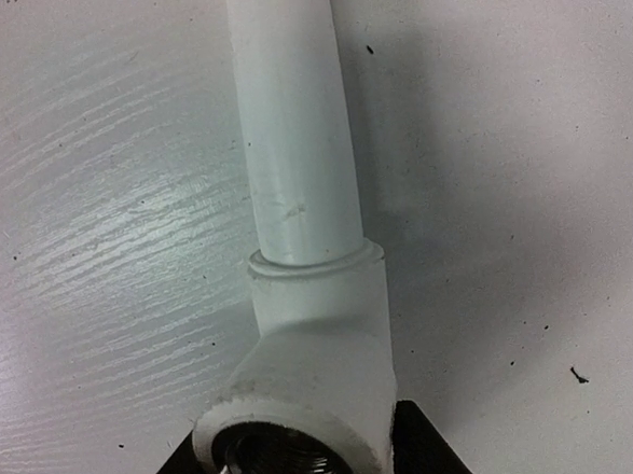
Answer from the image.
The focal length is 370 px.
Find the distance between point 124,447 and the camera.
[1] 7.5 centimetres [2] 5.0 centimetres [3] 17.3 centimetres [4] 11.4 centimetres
4
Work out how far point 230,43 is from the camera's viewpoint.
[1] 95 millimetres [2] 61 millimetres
1
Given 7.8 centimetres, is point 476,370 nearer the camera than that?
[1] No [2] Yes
1
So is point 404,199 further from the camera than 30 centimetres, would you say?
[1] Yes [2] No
2
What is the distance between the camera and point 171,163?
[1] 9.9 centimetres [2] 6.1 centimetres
1
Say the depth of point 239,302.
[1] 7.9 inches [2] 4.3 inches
2
